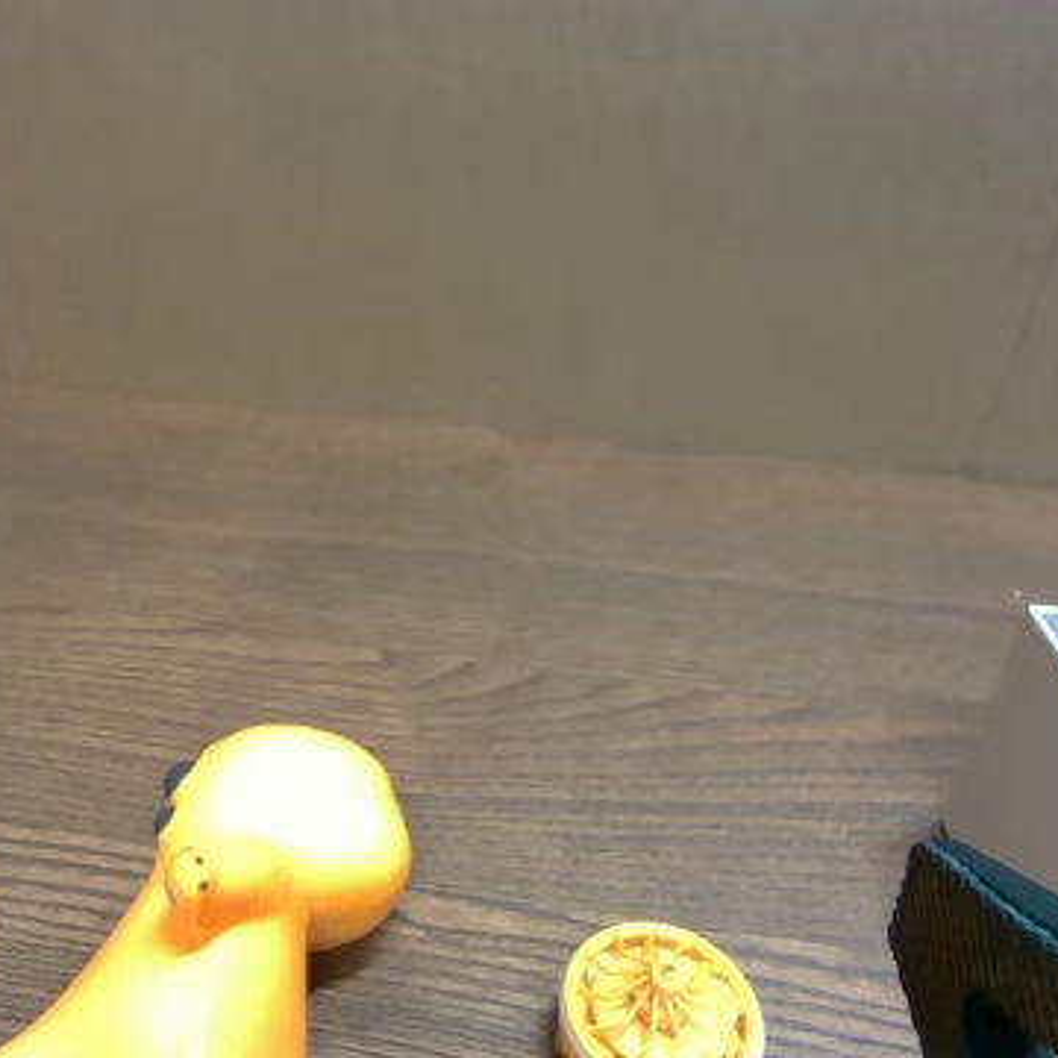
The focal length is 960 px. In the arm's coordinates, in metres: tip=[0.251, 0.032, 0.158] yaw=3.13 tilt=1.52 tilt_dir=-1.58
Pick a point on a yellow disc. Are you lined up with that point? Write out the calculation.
Yellow disc: at (653, 994)
Going straight down, the gripper lands: below the image
Error right in the image ≈ 0.064 m
Error up in the image ≈ 0.091 m
Image right, in the arm's axes = (cos(yaw), sin(yaw)) = (cos(3.13), sin(3.13)) = (-1.000, 0.012)
Image up, in the arm's axes = (-sin(yaw), cos(yaw)) = (-0.012, -1.000)
Move = error right · image right + error up · image up = 0.064 · (-1.000, 0.012) + 0.091 · (-0.012, -1.000) = (-0.065, -0.090) m
Target = tip + move = (0.251, 0.032) + (-0.065, -0.090) = (0.186, -0.058) m
Distance to move = √((-0.065)² + (-0.090)²) = 0.111 m
Lined up (within 0.02 m)? 0.111 ≥ 0.02, so no
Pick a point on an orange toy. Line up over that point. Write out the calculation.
Orange toy: at (280, 865)
Going straight down, the gripper lands: below the image
Error right in the image ≈ -0.032 m
Error up in the image ≈ 0.096 m
Image right, in the arm's axes = (cos(yaw), sin(yaw)) = (cos(3.13), sin(3.13)) = (-1.000, 0.012)
Image up, in the arm's axes = (-sin(yaw), cos(yaw)) = (-0.012, -1.000)
Move = error right · image right + error up · image up = -0.032 · (-1.000, 0.012) + 0.096 · (-0.012, -1.000) = (0.031, -0.096) m
Target = tip + move = (0.251, 0.032) + (0.031, -0.096) = (0.282, -0.064) m
Distance to move = √(0.031² + (-0.096)²) = 0.101 m
Lined up before the move (within 0.02 m)? 0.101 ≥ 0.02, so no
